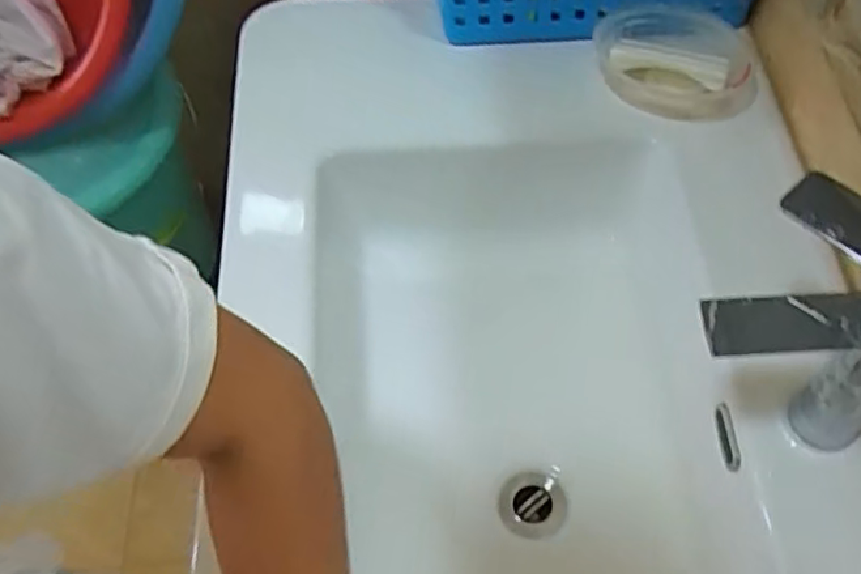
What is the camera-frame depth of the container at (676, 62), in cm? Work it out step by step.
Opposite edges: (597, 62), (755, 62)
True size parallel to the image plane ≈ 15.1 cm
Size in pixels = 755 − 597 = 158 px
Focal length ≈ 740 px
Distance from the camera = focal length × true size / size in pixels = 740 × 15.1 / 158 = 70.7 cm
